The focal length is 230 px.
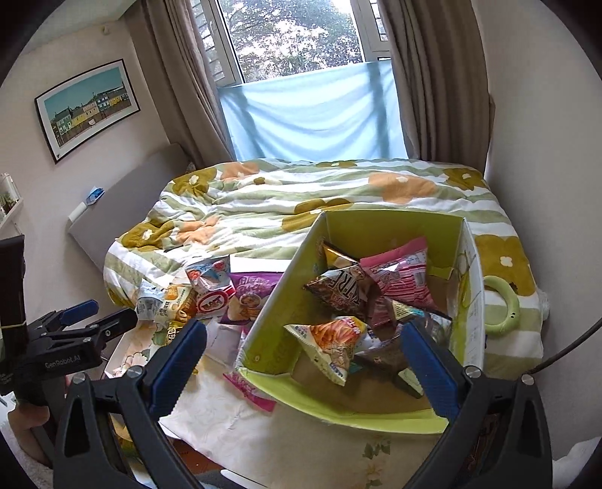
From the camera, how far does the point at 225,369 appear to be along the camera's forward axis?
34.2cm

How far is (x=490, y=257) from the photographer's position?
52.6cm

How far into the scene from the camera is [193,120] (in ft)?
4.115

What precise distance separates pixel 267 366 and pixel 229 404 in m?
0.119

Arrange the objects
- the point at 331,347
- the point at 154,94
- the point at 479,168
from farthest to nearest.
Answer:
the point at 154,94, the point at 479,168, the point at 331,347

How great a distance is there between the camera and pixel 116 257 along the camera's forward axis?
87.4 centimetres

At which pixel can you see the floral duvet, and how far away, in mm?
(301, 188), 1030 mm

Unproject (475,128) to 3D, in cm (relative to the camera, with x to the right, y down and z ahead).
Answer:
(95.1, -70.1, 84.5)

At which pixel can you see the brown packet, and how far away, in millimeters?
(339, 292), 333 millimeters

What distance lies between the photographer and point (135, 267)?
0.883m

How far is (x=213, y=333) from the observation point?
1.176 ft

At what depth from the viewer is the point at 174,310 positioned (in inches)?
15.59

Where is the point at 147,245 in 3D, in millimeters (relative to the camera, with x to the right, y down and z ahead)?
(-777, -57, 976)

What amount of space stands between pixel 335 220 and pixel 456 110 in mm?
1171

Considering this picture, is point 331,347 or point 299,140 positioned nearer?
point 331,347

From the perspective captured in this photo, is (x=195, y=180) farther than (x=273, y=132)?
No

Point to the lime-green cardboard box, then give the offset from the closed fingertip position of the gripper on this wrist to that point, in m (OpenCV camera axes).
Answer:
(277,301), offset (-0.031, 0.021, 0.156)

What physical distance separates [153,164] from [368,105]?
4.748 feet

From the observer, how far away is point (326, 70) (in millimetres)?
1043

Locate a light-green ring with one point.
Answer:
(502, 305)

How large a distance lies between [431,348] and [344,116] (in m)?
1.487
